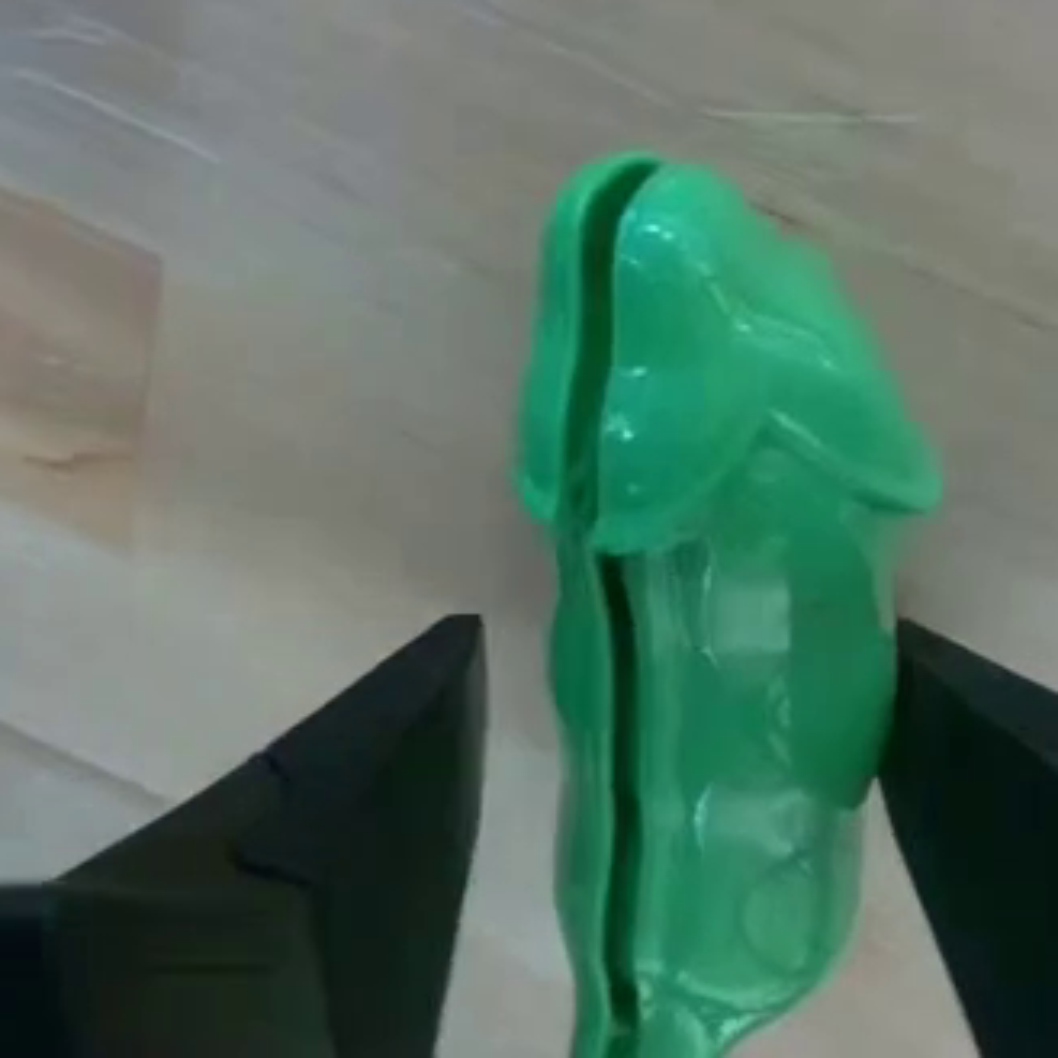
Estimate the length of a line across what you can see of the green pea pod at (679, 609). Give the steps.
Real span ≈ 2.9 cm
Endpoints: (557, 609), (892, 609)
Span in pixels = 892 − 557 = 335 px
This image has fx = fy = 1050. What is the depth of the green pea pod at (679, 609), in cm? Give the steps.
Distance = focal length × real span ÷ span in pixels = 1050 × 2.9 ÷ 335 = 9.1 cm
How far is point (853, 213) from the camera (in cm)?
9.0
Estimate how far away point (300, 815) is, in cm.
6.4
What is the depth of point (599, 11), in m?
0.087
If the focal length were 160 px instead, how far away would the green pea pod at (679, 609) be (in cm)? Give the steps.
Distance = focal length × real span ÷ span in pixels = 160 × 2.9 ÷ 335 = 1.4 cm
